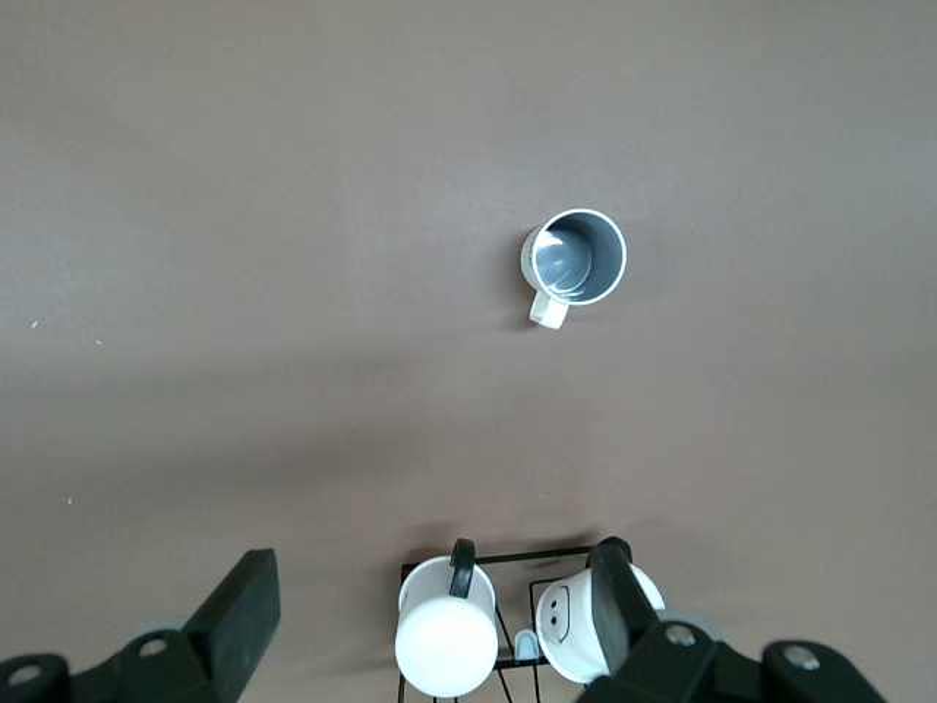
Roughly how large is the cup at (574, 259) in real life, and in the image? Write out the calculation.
Actual span ≈ 9.8 cm
Endpoints: (533, 287), (619, 230)
Span in the image = √((619 - 533)² + (287 - 230)²) = 103 px
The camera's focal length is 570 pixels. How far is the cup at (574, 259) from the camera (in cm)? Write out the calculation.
Distance = focal length · actual span / span in the image = 570 · 9.8 / 103 = 54.2 cm
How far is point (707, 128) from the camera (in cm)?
57.5
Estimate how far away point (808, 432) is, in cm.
62.8
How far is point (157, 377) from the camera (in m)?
0.577
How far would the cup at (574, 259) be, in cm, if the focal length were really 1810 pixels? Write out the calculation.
Distance = focal length · actual span / span in the image = 1810 · 9.8 / 103 = 172.2 cm
